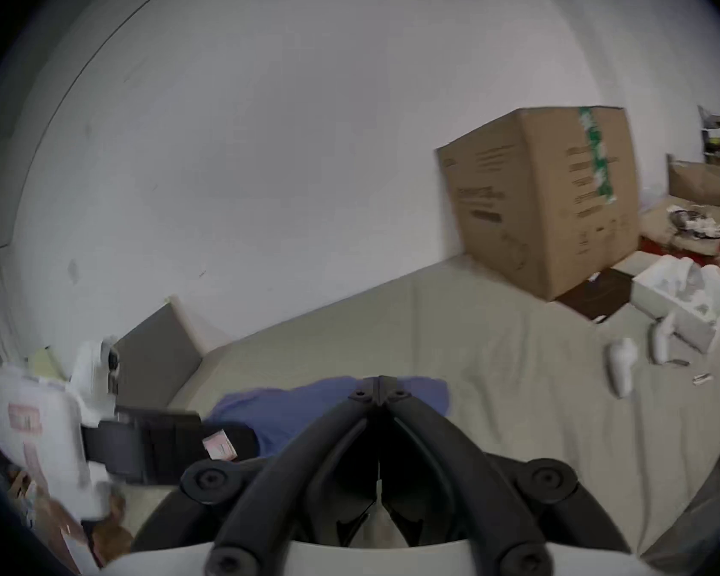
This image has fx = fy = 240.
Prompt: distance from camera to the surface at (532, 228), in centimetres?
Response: That's 50.2 cm.

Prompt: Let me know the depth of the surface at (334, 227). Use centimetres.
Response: The surface at (334, 227) sits about 102.8 cm away.

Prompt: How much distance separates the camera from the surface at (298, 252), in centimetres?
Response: The camera is 106.2 cm from the surface at (298, 252).

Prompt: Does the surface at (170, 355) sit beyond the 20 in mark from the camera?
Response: yes

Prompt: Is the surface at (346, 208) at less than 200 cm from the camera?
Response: yes

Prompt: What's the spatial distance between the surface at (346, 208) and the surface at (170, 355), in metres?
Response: I get 1.108 m.

